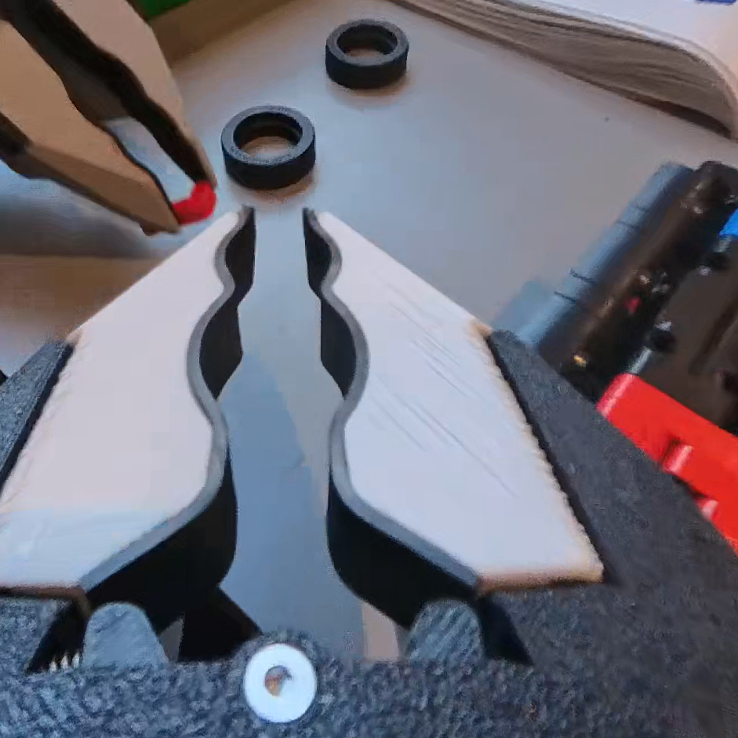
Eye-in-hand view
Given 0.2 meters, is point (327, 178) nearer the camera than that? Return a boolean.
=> false
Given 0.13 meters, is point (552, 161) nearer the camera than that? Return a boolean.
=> false
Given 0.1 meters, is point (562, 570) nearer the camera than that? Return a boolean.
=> true
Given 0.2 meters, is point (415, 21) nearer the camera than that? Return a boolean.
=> false
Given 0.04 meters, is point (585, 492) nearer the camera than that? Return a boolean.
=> false
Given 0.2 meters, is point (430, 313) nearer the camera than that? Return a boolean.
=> true
